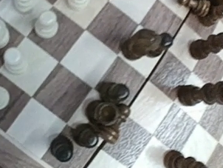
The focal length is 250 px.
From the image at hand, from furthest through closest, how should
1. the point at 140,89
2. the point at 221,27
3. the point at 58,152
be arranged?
the point at 221,27 > the point at 140,89 > the point at 58,152

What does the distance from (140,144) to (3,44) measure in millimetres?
121

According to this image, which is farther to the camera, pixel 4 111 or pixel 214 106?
pixel 214 106

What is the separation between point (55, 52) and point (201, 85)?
0.396 ft

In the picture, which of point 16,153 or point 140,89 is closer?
point 16,153

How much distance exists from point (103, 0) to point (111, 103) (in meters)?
0.083

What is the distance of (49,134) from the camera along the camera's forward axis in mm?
164

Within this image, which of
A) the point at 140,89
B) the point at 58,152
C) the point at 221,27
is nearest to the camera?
the point at 58,152

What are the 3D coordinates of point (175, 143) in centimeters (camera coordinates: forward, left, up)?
(19.0, -5.1, -4.6)

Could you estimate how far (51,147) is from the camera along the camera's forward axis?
0.521ft

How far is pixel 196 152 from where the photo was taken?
195 millimetres

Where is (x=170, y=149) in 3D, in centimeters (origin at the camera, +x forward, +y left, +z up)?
(18.8, -4.7, -5.1)

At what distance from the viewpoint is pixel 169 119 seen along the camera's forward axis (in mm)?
189

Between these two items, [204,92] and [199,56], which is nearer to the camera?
[204,92]

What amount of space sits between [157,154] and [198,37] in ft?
0.336

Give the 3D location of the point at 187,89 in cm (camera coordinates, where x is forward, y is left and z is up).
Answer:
(18.5, -5.8, -0.4)

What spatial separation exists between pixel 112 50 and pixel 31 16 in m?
0.064

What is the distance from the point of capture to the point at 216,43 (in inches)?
6.74

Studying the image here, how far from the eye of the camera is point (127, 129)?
7.04 inches

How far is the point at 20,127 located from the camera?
158 mm

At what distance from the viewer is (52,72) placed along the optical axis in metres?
0.167

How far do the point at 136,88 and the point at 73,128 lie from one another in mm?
54

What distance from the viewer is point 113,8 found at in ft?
0.603
